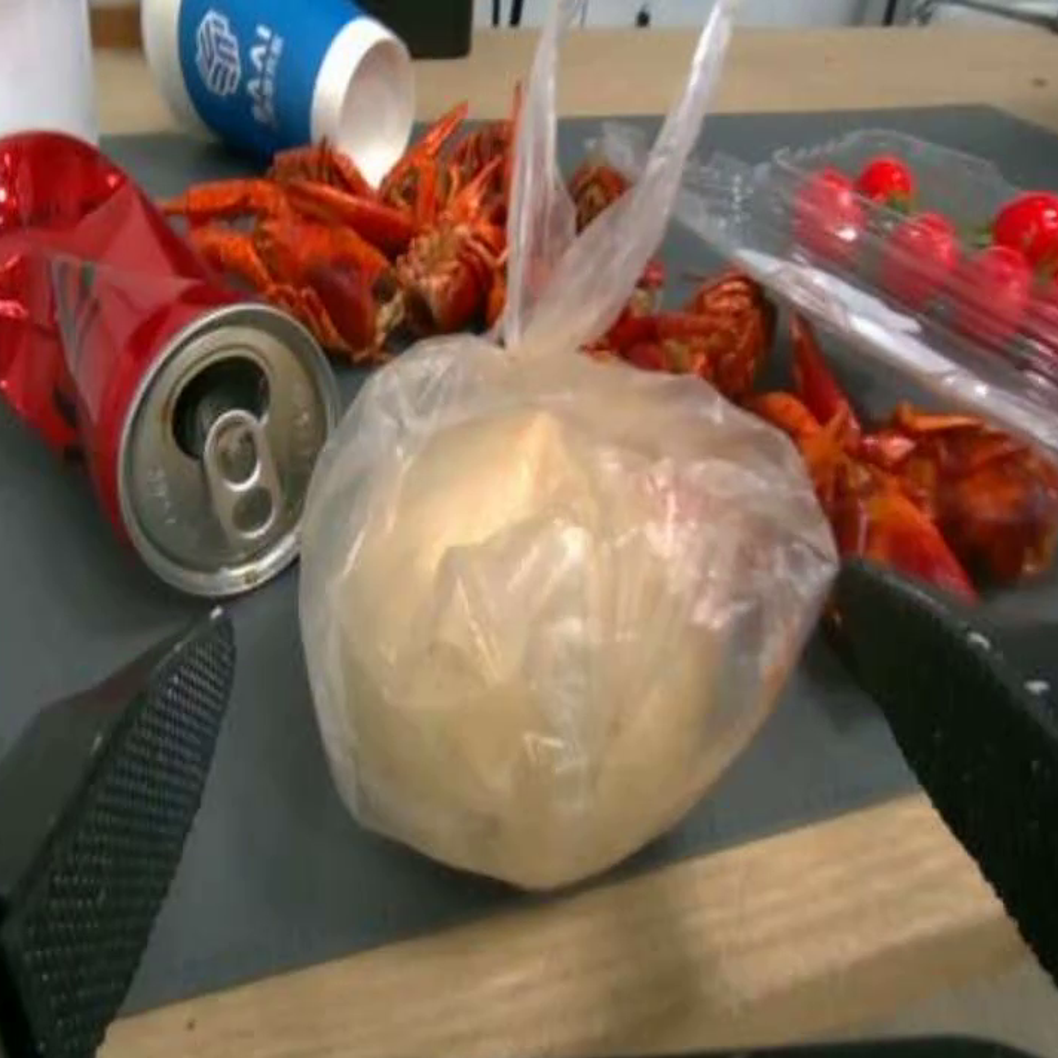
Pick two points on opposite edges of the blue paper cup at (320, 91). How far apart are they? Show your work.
True size ~ 12.6 cm
Opposite edges: (161, 91), (412, 91)
Size in the image = 412 - 161 = 251 px
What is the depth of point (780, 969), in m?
0.120
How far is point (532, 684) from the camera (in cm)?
9.6
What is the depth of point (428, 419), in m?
0.119
